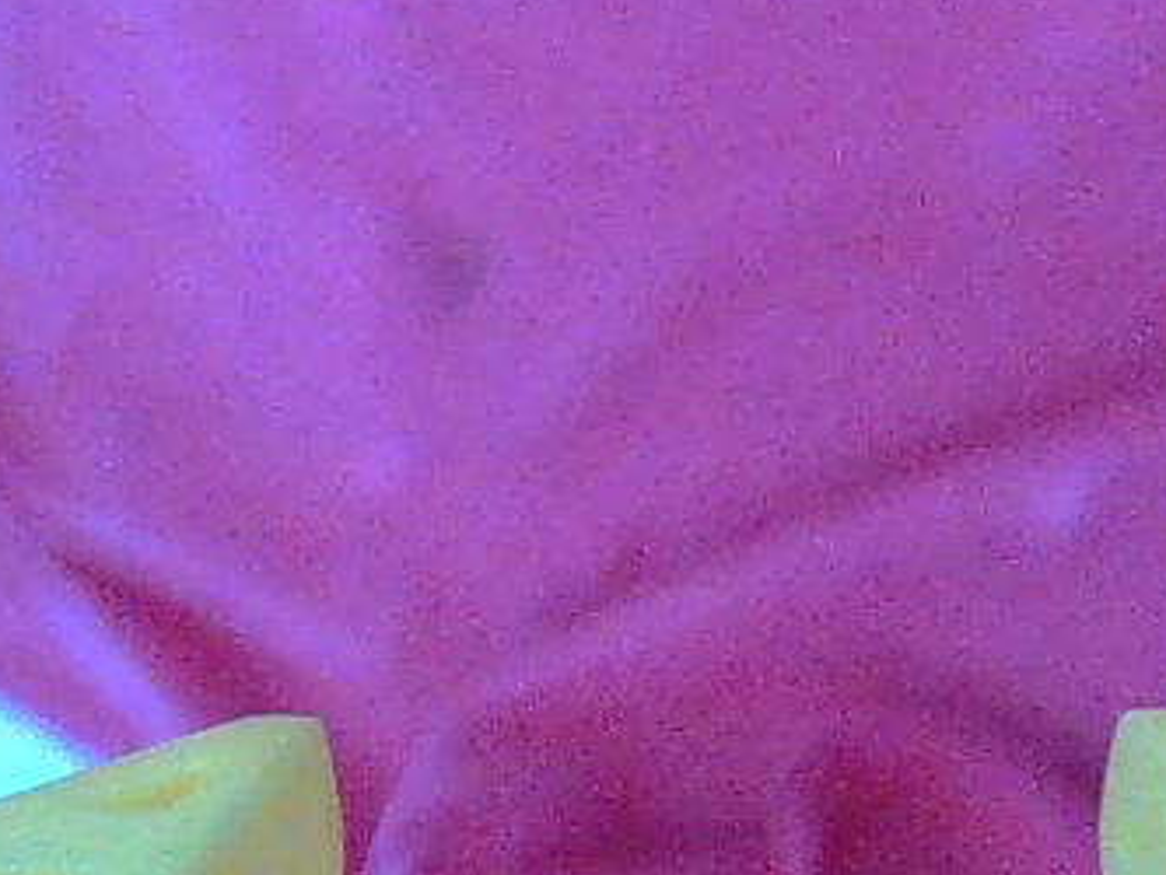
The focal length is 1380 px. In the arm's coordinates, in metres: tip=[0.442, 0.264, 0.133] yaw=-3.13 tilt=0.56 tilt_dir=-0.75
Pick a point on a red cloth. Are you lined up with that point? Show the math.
Red cloth: pixel (705, 131)
Where the gripper would land: (1044, 444)
Error right in the image ≈ -0.052 m
Error up in the image ≈ 0.046 m
Image right, in the arm's axes = (cos(yaw), sin(yaw)) = (cos(-3.13), sin(-3.13)) = (-1.000, -0.012)
Image up, in the arm's axes = (-sin(yaw), cos(yaw)) = (0.012, -1.000)
Move = error right · image right + error up · image up = -0.052 · (-1.000, -0.012) + 0.046 · (0.012, -1.000) = (0.053, -0.045) m
Goal = tip + move = (0.442, 0.264) + (0.053, -0.045) = (0.495, 0.219) m
Distance to move = √(0.053² + (-0.045)²) = 0.070 m
Lined up (within 0.02 m)? 0.070 ≥ 0.02, so no
